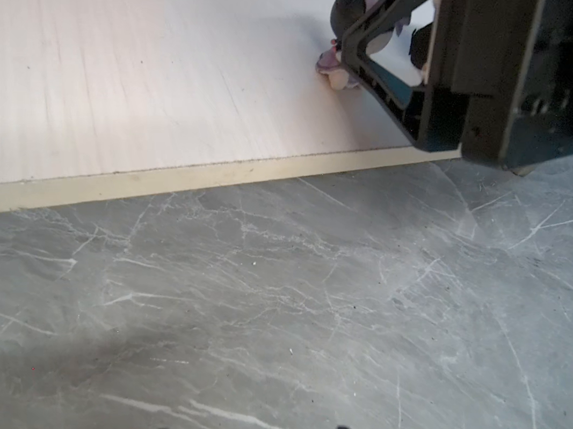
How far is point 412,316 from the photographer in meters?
0.24

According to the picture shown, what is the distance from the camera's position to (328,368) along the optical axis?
198mm

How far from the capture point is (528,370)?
0.810 feet

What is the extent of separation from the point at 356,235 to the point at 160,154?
0.497 feet

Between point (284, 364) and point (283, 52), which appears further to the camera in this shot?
point (283, 52)

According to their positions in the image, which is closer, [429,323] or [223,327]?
[223,327]

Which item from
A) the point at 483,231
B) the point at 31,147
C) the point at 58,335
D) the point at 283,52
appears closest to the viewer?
the point at 31,147

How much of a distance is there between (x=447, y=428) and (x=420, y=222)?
0.14 meters

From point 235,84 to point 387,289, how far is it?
15.3 cm

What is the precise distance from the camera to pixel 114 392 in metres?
0.15

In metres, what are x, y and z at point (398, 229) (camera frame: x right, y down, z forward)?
(0.082, 0.011, 0.277)

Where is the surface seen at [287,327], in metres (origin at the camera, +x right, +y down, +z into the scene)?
(0.000, 0.061, 0.203)

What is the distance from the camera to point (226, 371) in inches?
7.00

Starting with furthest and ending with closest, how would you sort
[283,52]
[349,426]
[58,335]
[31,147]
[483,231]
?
[483,231]
[283,52]
[349,426]
[58,335]
[31,147]

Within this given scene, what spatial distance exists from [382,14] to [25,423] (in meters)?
0.22

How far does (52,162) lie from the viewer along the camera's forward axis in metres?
0.13

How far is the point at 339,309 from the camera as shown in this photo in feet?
0.73

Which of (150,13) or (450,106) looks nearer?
(450,106)

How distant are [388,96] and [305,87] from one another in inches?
2.53

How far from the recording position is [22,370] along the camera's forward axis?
147 millimetres

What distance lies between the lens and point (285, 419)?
17.6 cm

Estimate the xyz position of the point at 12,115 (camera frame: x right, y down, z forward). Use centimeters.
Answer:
(-11.1, -3.7, 14.0)

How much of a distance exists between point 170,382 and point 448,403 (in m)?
0.16
